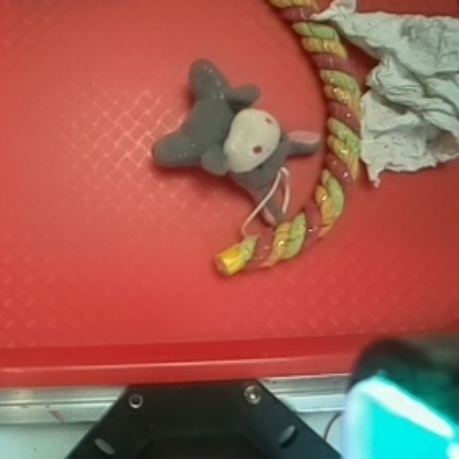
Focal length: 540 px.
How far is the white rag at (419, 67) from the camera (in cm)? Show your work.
Physical size ≈ 8.4 cm
Edge pixels: (401, 14), (450, 159)
Size in the image = √((450 - 401)² + (159 - 14)²) = 153 px
Distance = focal length · physical size / size in the image = 540 · 8.4 / 153 = 29.6 cm
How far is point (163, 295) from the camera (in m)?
0.294
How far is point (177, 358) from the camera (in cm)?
28.0
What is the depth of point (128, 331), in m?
0.292
